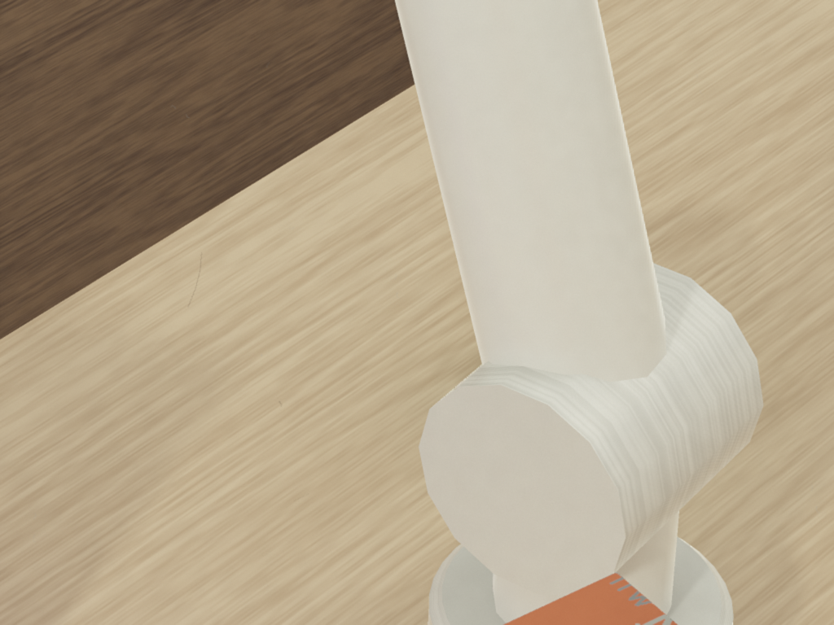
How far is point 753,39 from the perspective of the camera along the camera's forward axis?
1439mm

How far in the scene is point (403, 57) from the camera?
1880mm

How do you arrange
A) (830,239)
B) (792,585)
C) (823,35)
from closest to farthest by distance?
1. (792,585)
2. (830,239)
3. (823,35)

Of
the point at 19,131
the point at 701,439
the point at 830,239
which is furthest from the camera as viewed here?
the point at 19,131

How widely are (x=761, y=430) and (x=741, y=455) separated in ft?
0.05

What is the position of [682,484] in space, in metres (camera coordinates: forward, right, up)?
(1.043, 0.078, -0.050)

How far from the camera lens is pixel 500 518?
1048 mm

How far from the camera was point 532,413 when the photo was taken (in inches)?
40.11

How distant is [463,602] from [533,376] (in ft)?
0.34

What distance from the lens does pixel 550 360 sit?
102.4 cm

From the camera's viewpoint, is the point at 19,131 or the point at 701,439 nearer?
the point at 701,439

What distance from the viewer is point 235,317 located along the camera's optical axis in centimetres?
127.7

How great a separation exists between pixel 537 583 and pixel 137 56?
699 mm

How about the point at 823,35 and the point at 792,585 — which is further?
the point at 823,35

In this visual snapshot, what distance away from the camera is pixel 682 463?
104.0 cm

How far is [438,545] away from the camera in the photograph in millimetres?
1176

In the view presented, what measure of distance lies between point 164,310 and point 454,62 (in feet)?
1.04

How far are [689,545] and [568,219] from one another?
16.2 cm

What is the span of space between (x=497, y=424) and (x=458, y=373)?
0.22 m

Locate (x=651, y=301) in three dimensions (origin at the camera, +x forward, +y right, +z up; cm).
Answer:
(103.4, 6.8, 0.3)

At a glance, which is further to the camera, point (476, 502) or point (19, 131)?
point (19, 131)

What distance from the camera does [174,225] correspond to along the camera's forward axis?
1780 mm

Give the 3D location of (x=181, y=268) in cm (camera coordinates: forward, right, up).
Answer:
(130.1, -8.6, 1.6)
